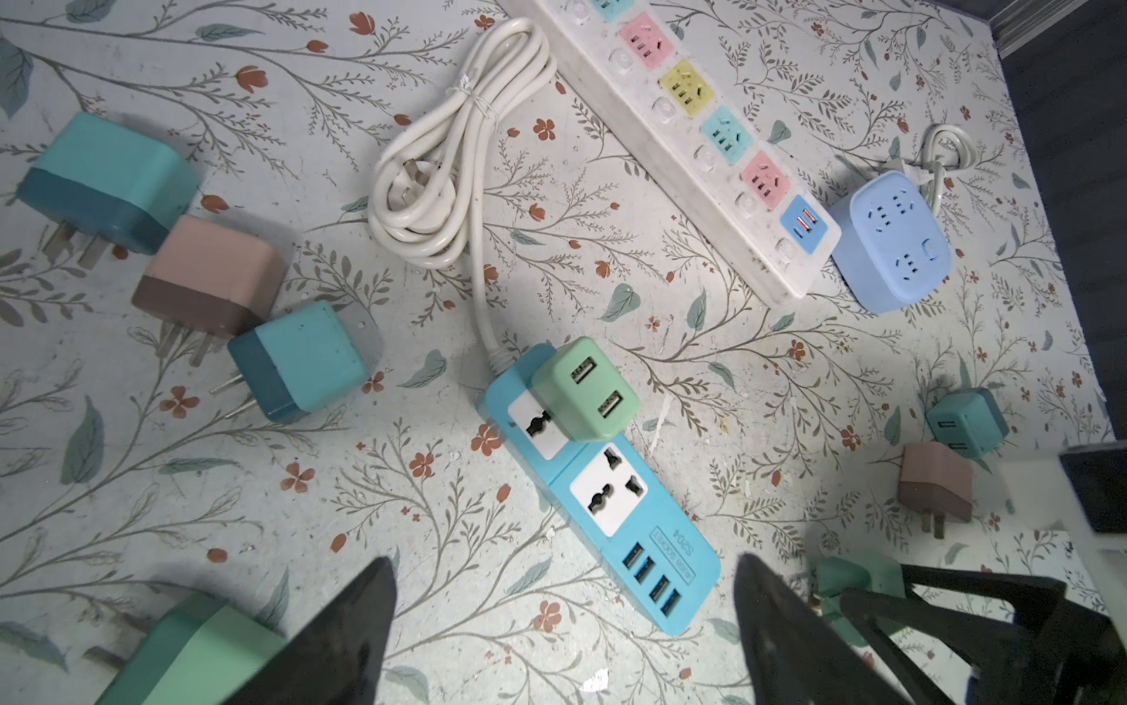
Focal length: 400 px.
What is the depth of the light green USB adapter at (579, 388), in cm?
16.3
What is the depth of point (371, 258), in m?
0.23
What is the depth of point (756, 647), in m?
0.08
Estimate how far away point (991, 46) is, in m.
0.49
